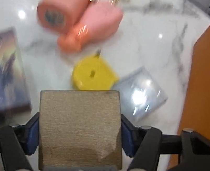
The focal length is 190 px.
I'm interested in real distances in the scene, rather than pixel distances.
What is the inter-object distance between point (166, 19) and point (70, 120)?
29.7 cm

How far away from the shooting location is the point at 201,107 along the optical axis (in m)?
0.22

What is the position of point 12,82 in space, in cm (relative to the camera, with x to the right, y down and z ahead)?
(-7.9, -0.2, 15.7)

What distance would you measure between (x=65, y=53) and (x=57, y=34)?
36 mm

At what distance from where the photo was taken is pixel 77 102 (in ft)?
0.40

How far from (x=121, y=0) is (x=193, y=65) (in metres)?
0.17

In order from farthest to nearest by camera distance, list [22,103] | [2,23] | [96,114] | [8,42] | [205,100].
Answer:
[2,23] → [205,100] → [8,42] → [22,103] → [96,114]

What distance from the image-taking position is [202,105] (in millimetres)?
218

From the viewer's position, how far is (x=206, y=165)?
6.0cm

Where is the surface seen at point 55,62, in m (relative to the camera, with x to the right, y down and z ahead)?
(-0.066, -0.030, 0.255)

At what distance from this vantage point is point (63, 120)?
0.388ft

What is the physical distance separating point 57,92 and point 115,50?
0.574 feet

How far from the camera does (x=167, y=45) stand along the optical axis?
0.31m

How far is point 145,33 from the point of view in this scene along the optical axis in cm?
31.1

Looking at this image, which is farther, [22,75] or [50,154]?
[22,75]

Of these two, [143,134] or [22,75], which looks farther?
[22,75]

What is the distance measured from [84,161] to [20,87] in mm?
86

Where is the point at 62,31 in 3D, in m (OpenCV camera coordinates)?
(-0.061, -0.079, 0.275)

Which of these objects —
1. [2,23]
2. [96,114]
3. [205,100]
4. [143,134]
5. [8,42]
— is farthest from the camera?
[2,23]

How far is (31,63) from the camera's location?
0.807ft

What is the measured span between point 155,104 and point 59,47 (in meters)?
0.14

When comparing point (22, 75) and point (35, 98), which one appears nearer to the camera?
point (22, 75)

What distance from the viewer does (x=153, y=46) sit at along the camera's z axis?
0.992 ft
